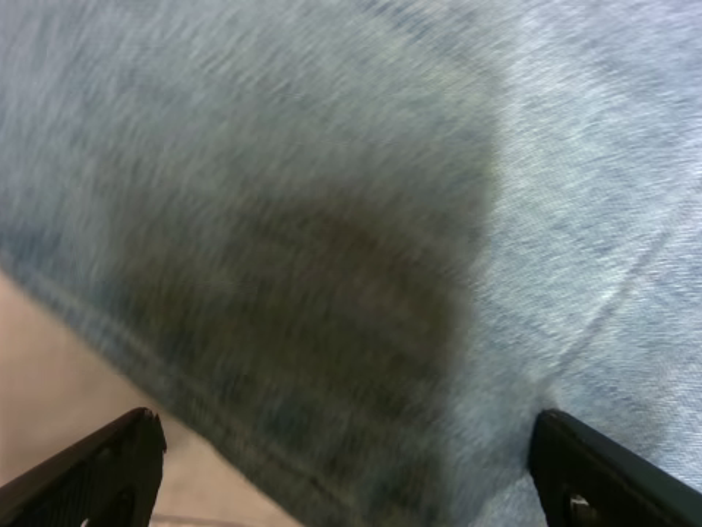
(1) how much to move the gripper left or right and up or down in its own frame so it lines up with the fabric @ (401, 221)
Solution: 1.0 centimeters to the right / 4.2 centimeters up
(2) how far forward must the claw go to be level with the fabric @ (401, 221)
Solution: 0.8 centimeters
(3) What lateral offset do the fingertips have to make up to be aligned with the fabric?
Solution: 1.0 centimeters to the right
